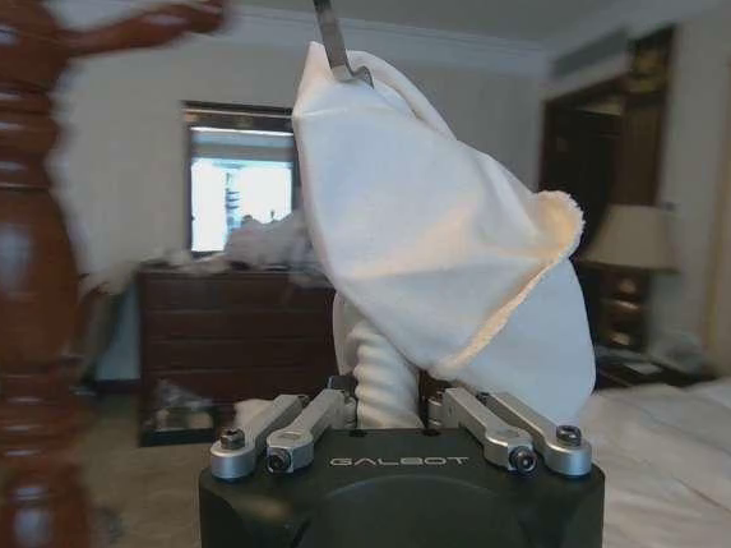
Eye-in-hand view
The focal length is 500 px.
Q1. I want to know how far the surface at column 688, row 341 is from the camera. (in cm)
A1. 237.1 cm

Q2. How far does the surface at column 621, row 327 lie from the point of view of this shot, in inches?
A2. 101.6 in

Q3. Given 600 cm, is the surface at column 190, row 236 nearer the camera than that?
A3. yes

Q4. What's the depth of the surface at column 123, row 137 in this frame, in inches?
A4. 121.7 in

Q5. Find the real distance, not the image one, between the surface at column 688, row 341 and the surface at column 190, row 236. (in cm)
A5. 283.3 cm

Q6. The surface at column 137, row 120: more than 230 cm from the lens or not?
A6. yes

